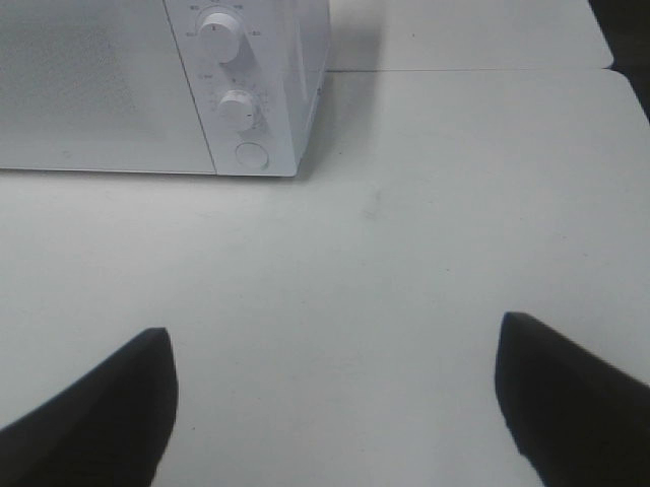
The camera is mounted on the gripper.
point (569, 188) z distance from camera (inches) ... 22
point (117, 236)/point (592, 428) closer to camera ... point (592, 428)
less depth (point (429, 290) vs point (65, 144)) ... point (429, 290)
